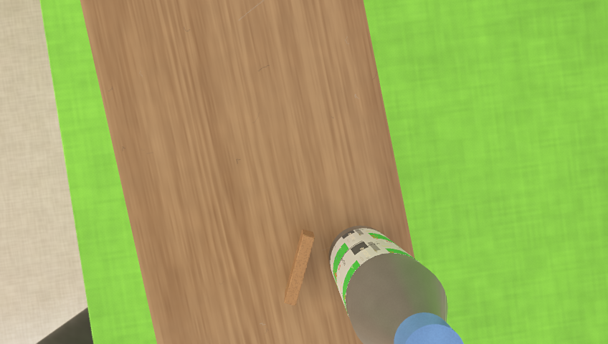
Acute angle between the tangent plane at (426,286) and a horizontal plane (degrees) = 64 deg
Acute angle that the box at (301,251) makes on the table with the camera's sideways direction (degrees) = 75 deg
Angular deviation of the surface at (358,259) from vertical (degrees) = 0 deg
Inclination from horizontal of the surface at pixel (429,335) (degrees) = 0 deg
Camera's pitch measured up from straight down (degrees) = 3 deg
